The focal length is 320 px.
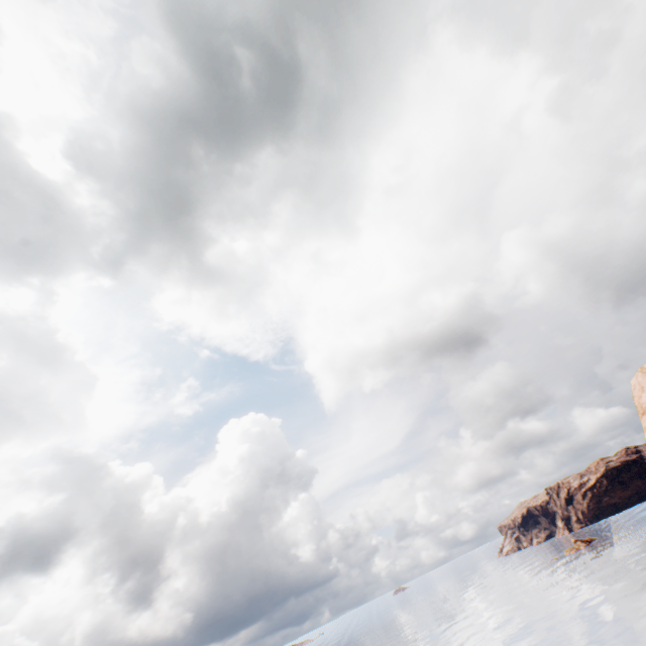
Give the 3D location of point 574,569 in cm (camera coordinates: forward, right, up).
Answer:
(6594, 5141, -5038)

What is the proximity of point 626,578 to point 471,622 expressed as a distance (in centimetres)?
3304

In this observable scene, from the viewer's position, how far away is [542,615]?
162 ft

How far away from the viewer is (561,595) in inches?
2136

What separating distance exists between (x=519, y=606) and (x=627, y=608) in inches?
1168

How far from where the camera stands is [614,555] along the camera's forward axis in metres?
61.9

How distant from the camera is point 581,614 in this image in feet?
139

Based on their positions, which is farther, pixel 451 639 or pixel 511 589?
pixel 511 589

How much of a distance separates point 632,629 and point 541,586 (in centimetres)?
4234

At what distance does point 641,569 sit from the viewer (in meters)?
47.5

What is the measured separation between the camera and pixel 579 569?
6412 centimetres

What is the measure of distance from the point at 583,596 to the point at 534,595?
1795 centimetres

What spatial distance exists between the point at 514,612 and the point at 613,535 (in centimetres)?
4341

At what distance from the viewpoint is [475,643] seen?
51.6m

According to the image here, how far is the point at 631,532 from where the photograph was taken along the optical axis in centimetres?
7344

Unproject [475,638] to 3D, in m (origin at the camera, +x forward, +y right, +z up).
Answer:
(54.06, 25.60, -52.80)

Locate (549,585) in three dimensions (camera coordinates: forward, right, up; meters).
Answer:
(63.44, 44.51, -51.64)

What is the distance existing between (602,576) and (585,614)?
674 inches

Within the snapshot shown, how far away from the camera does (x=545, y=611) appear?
165ft
